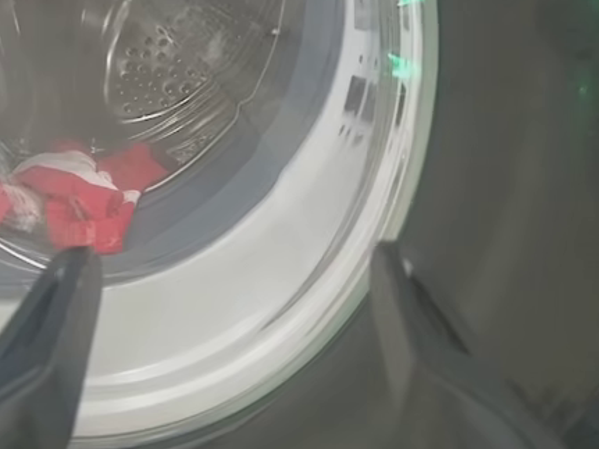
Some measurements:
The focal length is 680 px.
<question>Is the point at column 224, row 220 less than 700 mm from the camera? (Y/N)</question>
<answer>Y.</answer>
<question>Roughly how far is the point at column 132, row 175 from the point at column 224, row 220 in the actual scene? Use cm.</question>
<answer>Roughly 6.3 cm.</answer>
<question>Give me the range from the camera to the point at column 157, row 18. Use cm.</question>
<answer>That's 35.7 cm.</answer>
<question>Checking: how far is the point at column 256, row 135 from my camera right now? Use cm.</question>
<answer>Its depth is about 37.4 cm.</answer>
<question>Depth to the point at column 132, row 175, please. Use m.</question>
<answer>Close to 0.392 m.</answer>
